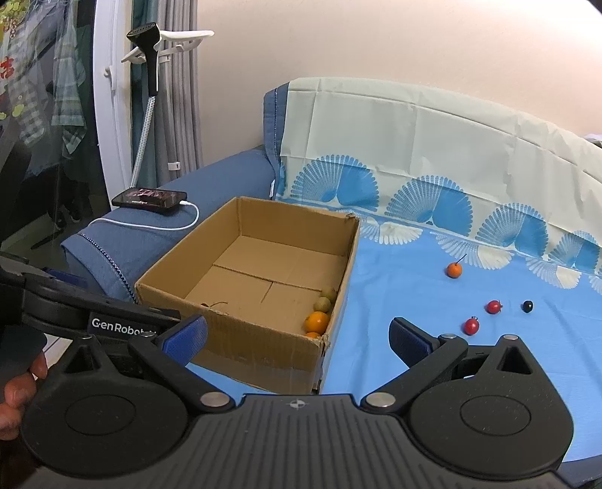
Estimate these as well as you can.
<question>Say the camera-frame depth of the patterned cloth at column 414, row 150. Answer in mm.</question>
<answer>729 millimetres.</answer>
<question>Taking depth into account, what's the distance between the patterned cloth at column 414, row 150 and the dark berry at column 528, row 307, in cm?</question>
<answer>52.7 centimetres.</answer>
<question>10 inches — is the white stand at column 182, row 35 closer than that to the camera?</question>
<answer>No.</answer>
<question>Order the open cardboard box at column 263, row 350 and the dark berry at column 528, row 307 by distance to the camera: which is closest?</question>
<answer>The open cardboard box.</answer>
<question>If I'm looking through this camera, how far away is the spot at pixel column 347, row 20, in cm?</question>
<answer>71.8 centimetres.</answer>
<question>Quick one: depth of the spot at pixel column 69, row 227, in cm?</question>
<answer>173.6 centimetres.</answer>
